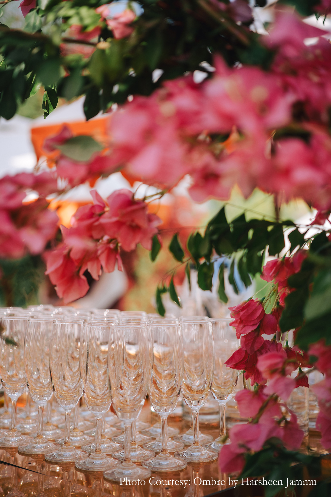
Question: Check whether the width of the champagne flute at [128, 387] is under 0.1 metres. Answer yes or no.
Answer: yes

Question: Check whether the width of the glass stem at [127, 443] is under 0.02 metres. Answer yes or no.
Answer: yes

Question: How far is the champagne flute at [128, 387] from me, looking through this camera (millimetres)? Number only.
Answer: 987

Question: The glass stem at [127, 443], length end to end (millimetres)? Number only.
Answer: 51

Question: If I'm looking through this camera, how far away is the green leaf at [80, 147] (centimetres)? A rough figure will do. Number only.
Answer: 60

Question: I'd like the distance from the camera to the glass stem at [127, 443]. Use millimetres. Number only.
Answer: 987

